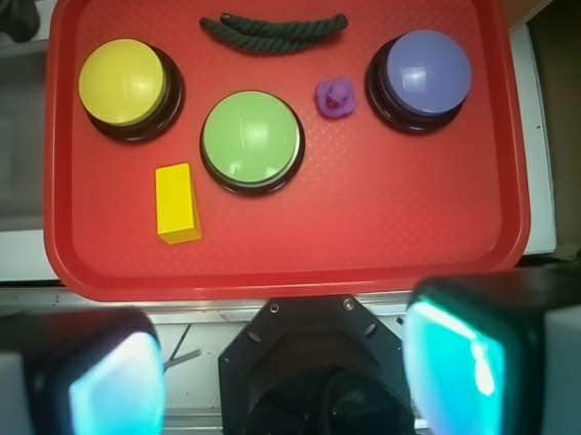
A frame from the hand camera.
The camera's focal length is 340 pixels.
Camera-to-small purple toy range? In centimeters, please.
roughly 26.5 centimeters
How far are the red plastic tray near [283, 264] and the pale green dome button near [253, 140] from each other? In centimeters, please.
roughly 10.4 centimeters
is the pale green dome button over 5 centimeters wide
yes
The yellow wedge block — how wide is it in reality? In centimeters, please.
roughly 3.2 centimeters
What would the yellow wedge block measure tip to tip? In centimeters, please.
roughly 6.2 centimeters
